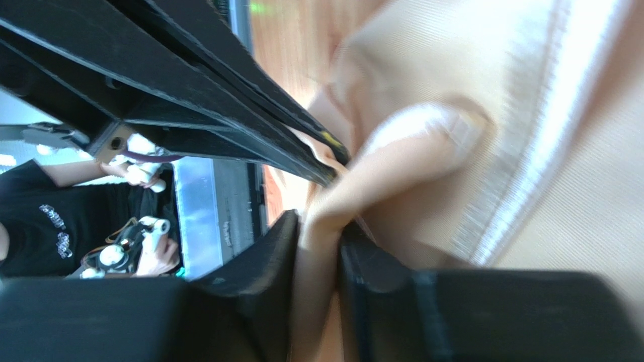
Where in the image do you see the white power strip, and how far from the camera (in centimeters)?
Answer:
No white power strip visible
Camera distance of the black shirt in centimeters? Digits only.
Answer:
87.0
